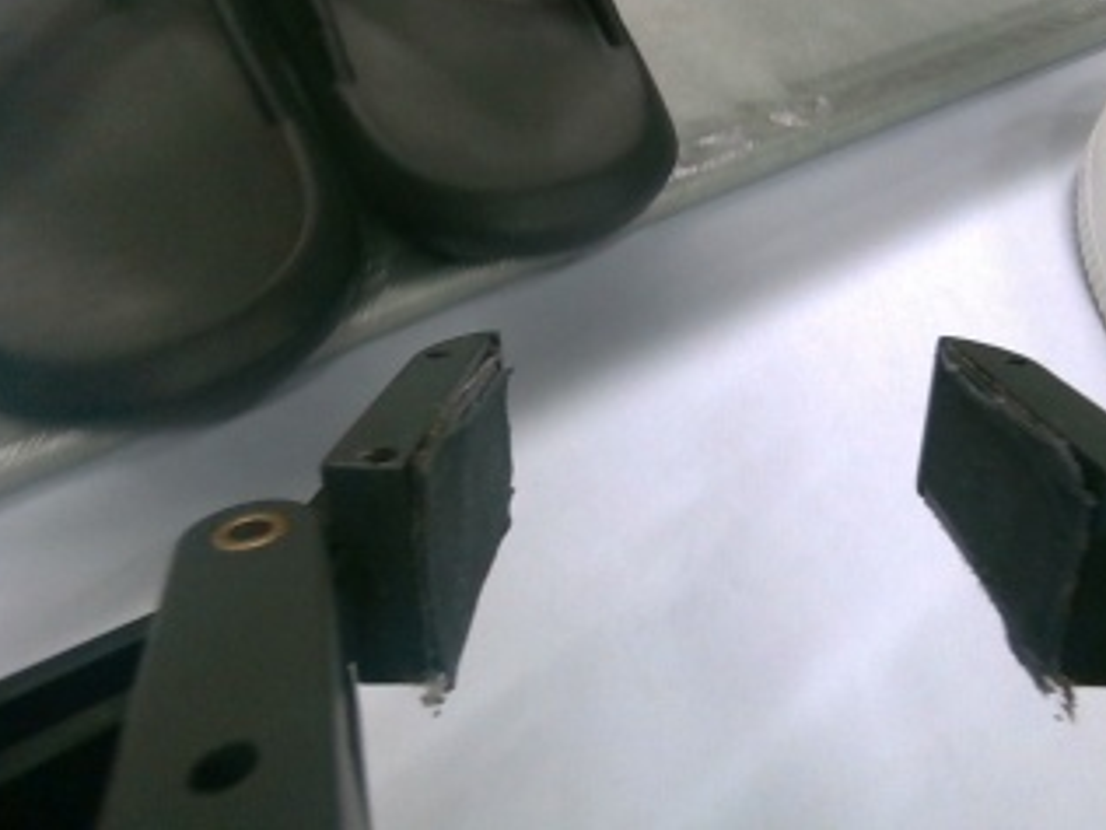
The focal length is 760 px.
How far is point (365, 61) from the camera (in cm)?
20.2
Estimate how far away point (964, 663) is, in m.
0.15
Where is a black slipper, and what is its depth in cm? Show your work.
Pixel: (484, 92)
Opposite edges: (330, 124), (670, 124)
Size in the image = 670 - 330 = 340 px
Physical size ≈ 8.6 cm
Depth = focal length * physical size / size in the image = 760 * 8.6 / 340 = 19.2 cm
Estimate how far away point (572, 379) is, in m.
0.19
